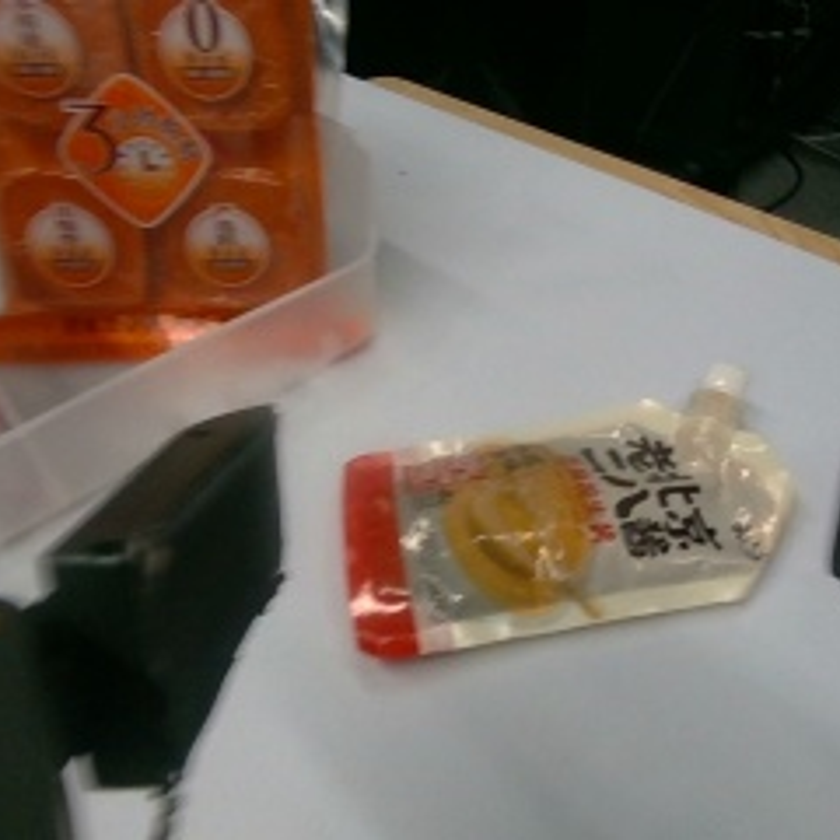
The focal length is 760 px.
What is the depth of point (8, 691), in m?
0.054
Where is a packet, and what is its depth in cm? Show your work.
Pixel: (600, 519)
Edges: (352, 578), (783, 469)
Span in the image = √((783 − 352)² + (578 − 469)²) = 445 px
Real span ≈ 16.0 cm
Depth = focal length × real span / span in the image = 760 × 16.0 / 445 = 27.3 cm
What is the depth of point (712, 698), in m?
0.232
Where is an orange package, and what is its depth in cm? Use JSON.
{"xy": [134, 96], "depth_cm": 31.0}
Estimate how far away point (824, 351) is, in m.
0.346
